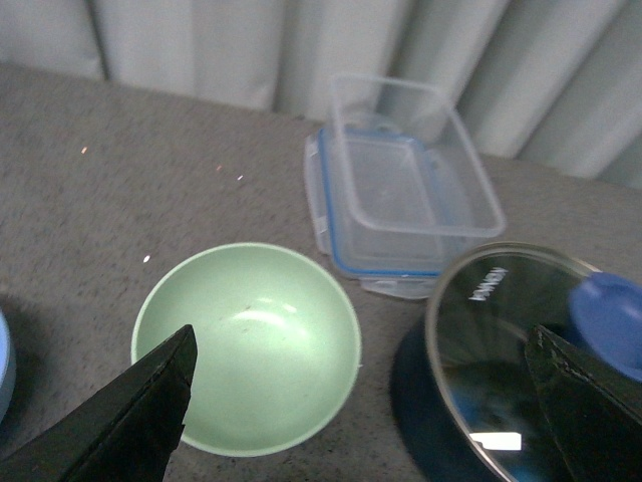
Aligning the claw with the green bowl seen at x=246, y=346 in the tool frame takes 6 cm left and 13 cm down.
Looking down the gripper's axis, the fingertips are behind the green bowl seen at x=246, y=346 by 13 cm.
